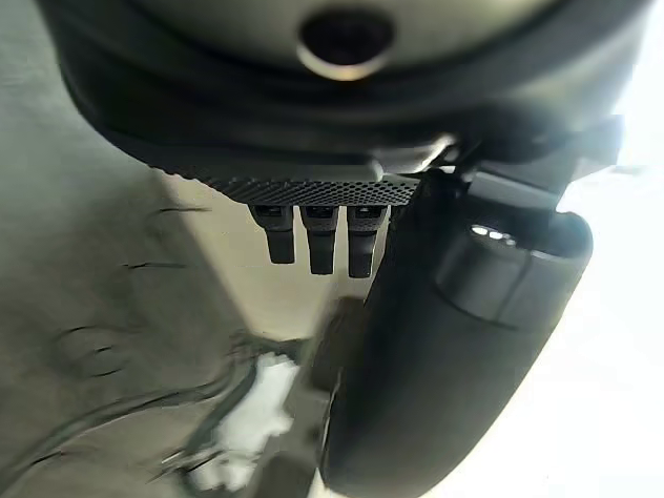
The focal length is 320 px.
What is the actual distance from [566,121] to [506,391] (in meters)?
0.054

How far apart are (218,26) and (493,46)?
37mm

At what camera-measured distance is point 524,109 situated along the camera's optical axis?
1.93 inches

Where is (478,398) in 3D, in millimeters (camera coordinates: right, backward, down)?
(32, -67, 33)

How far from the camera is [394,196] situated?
0.100 meters

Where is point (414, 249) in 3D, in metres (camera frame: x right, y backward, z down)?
(0.017, -0.063, 0.000)

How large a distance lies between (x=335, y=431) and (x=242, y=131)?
80mm

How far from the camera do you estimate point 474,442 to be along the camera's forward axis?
2.88 inches

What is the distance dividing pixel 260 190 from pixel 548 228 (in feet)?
0.260

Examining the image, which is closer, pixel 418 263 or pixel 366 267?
pixel 418 263

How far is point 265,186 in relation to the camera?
0.101m

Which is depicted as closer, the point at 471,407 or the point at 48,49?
the point at 471,407

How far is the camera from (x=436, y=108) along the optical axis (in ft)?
0.165

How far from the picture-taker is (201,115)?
0.178ft

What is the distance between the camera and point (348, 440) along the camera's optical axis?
8.4 centimetres

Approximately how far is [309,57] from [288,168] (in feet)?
0.066

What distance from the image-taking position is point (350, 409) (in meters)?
0.082

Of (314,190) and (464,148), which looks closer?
(464,148)

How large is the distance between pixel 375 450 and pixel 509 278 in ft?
0.182

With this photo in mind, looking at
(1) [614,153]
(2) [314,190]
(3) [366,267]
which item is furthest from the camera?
(3) [366,267]

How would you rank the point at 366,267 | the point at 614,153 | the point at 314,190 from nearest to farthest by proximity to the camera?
the point at 614,153 < the point at 314,190 < the point at 366,267

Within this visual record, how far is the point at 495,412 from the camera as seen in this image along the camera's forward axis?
70 mm

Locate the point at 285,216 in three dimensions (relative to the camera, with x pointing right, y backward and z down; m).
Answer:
(-0.020, -0.141, -0.014)
